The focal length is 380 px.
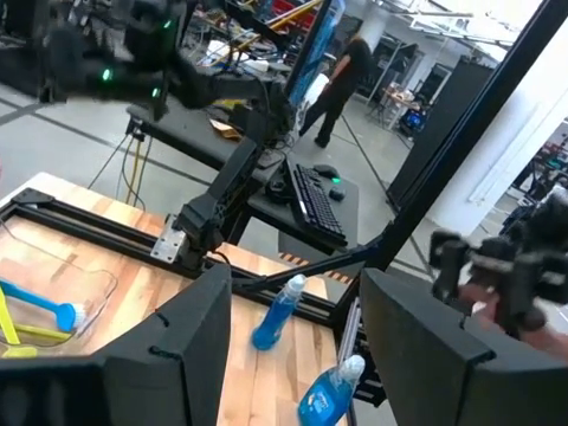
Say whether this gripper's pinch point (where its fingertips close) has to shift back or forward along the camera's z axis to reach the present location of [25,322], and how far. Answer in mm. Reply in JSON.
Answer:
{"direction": "forward", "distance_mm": 455}

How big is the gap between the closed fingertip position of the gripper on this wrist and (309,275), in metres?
0.715

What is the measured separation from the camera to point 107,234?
0.794 meters

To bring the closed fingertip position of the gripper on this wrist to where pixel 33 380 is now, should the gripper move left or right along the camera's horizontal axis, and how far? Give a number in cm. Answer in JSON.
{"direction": "left", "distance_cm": 2.8}

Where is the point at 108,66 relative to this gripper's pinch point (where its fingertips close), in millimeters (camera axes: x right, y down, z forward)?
(-203, -185, 312)

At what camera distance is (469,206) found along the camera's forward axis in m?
4.099

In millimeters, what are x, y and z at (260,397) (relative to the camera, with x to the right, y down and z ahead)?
(-40, 314, 648)

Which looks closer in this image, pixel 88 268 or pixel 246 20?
pixel 88 268

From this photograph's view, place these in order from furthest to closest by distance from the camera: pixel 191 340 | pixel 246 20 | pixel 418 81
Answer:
pixel 418 81 > pixel 246 20 > pixel 191 340

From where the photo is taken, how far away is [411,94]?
5510 mm

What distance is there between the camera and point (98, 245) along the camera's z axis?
77.2cm

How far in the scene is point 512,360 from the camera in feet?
0.199

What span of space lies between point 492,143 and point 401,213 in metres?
3.629

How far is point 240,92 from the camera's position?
608mm

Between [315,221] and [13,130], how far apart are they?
8.099ft

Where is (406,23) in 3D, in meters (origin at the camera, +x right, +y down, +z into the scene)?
(1.621, -2.526, 5.166)

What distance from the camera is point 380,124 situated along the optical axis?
5.829 meters

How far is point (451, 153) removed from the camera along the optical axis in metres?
0.685

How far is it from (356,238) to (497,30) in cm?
486.2

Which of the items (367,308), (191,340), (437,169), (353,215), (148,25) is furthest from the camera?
(353,215)

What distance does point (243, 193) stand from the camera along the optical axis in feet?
3.618

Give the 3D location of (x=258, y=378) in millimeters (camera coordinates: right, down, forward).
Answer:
(-46, 294, 679)

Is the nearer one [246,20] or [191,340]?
[191,340]

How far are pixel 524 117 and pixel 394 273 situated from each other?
2.069m

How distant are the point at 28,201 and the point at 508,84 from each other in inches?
36.07

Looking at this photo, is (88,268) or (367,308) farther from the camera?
(88,268)

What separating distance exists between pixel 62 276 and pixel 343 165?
13.646 feet
